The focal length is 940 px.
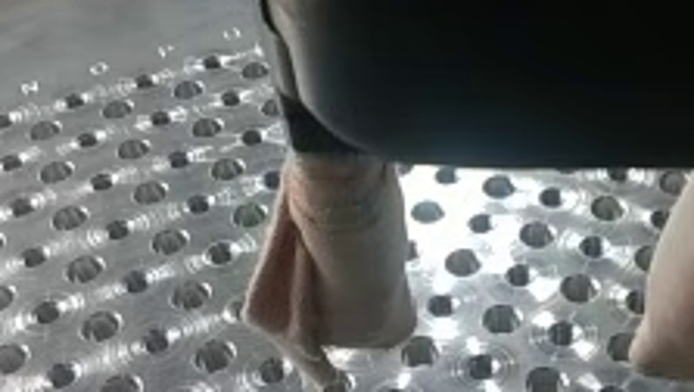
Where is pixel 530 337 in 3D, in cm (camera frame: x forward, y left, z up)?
(20.1, -4.0, -3.1)

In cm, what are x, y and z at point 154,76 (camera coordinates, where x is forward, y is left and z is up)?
(29.3, 5.6, 3.5)

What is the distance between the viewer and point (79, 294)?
22.9 centimetres

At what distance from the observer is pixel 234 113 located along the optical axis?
27.5 cm

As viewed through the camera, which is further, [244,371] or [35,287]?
[35,287]

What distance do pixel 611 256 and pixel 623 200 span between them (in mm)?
20

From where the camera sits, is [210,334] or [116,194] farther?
[116,194]

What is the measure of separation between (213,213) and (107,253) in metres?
0.027

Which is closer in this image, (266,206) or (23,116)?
(266,206)

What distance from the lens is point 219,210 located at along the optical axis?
9.64 inches

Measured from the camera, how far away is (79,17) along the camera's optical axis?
1.058 ft

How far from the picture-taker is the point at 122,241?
0.789 ft

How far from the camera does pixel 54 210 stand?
25.2 cm

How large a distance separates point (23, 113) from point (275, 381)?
126 millimetres

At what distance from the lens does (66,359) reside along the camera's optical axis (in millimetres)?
215

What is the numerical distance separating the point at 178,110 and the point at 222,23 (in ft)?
0.147

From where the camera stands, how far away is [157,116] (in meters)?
0.280

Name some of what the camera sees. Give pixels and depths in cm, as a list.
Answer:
- table [45, 368]: 21.3 cm
